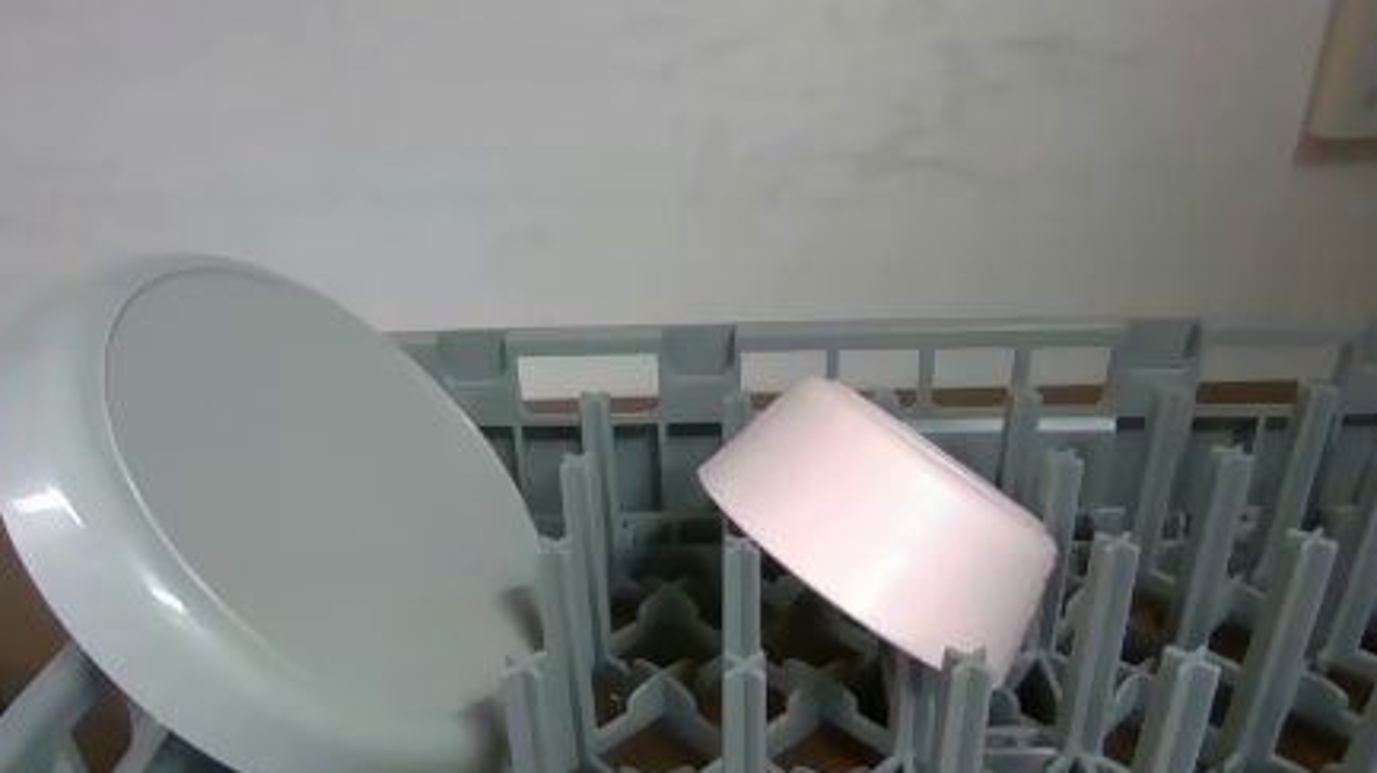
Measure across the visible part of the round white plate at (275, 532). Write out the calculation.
True size ≈ 14.6 cm
Edge pixels: (30, 335), (487, 701)
Size in the image = √((487 - 30)² + (701 - 335)²) = 585 px
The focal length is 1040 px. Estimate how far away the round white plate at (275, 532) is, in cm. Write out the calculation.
Distance = focal length × true size / size in the image = 1040 × 14.6 / 585 = 26.0 cm
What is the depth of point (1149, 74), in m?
0.547
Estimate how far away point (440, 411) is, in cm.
36.2
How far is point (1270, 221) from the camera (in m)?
0.585
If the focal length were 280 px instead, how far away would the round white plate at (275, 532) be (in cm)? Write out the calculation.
Distance = focal length × true size / size in the image = 280 × 14.6 / 585 = 7.0 cm
